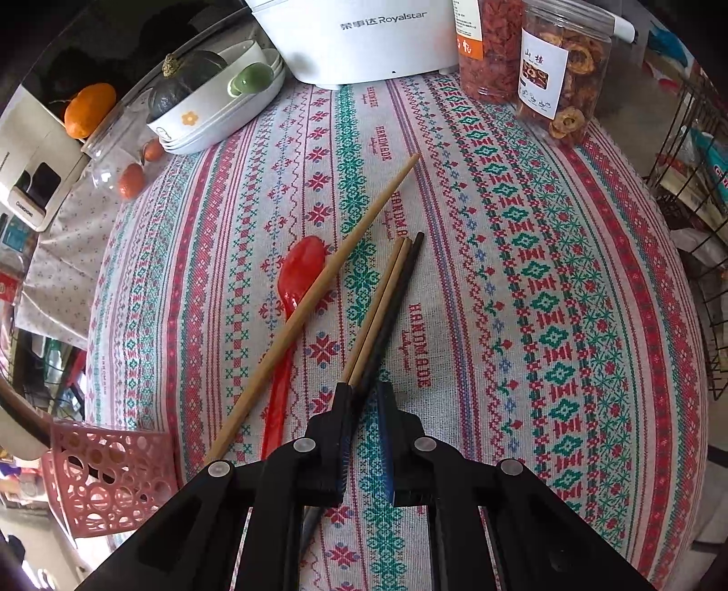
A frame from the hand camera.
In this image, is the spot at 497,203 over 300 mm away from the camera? No.
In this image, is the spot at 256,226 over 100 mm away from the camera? Yes.
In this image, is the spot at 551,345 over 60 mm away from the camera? Yes.
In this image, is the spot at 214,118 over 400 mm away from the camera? No.
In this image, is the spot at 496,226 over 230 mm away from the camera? No.
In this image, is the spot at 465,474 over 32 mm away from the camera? Yes.
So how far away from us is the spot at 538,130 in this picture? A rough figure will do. 139 mm.
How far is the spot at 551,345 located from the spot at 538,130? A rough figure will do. 156 mm.
